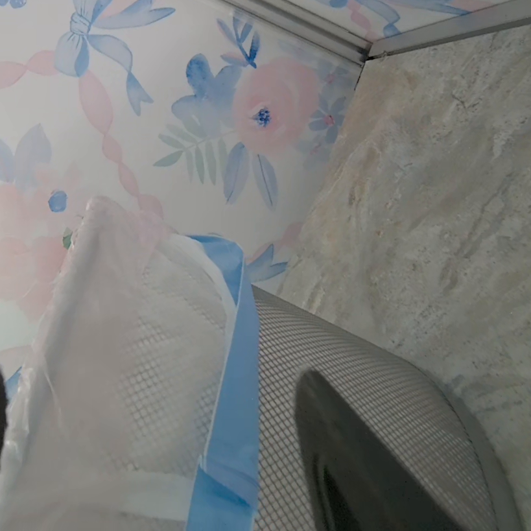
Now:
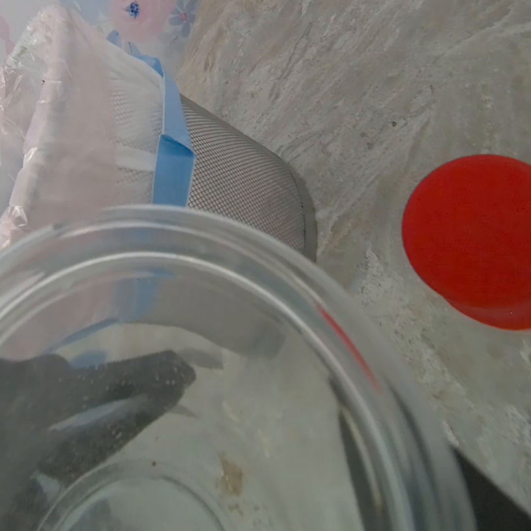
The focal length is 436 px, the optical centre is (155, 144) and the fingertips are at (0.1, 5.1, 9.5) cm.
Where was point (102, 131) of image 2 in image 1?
[102, 455]
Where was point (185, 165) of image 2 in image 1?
[234, 520]
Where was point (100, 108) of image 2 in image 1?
[109, 406]
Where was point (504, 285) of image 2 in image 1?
out of view
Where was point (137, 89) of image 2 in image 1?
[183, 350]
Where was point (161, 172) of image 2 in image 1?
[196, 525]
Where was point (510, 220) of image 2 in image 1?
out of view
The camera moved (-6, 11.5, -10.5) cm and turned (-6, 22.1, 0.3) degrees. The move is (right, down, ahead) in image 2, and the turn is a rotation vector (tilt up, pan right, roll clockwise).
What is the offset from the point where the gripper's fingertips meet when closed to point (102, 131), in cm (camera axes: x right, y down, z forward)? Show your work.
Match in image 1: (102, 455)
Lens distortion: small
Corrected for the turn = (102, 455) rotated by (6, -22.1, -0.3) degrees = (-74, 425)
Shift in y = 425 - 131 = 294 px
Pixels from centre = 425 - 144 = 281 px
Depth = (focal length * move down - pixels from centre * move ahead) / shift = (436 * 11.5 - 281 * (-10.5)) / 294 = (5014 - (-2950.5)) / 294 = 7964.5 / 294 = 27.1 cm
Right of the camera = (x - centre x) * depth / focal length = (102 - 155) * 27.1 / 436 = -3.3 cm
Down from the camera = (y - centre y) * depth / focal length = (131 - 144) * 27.1 / 436 = -0.8 cm
Offset = (right, down, depth) - fingertips = (-3.3, -0.8, 27.1) - (0.1, 5.1, 9.5) = (-3.4, -5.9, 17.6) cm
If I closed now, would that point be between the fingertips? no
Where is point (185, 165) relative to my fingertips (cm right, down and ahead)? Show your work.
Match in image 1: (234, 520)
Lens distortion: small
Corrected for the turn = (234, 520) rotated by (6, -22.1, -0.3) degrees = (66, 448)
Shift in y = 448 - 165 = 283 px
Pixels from centre = 448 - 144 = 304 px
Depth = (focal length * move down - pixels from centre * move ahead) / shift = (436 * 11.5 - 304 * (-10.5)) / 283 = (5014 - (-3192)) / 283 = 8206 / 283 = 29.0 cm
Right of the camera = (x - centre x) * depth / focal length = (185 - 155) * 29.0 / 436 = 2.0 cm
Down from the camera = (y - centre y) * depth / focal length = (165 - 144) * 29.0 / 436 = 1.4 cm
Offset = (right, down, depth) - fingertips = (2.0, 1.4, 29.0) - (0.1, 5.1, 9.5) = (1.9, -3.7, 19.5) cm
If I closed now, would that point be between the fingertips? no
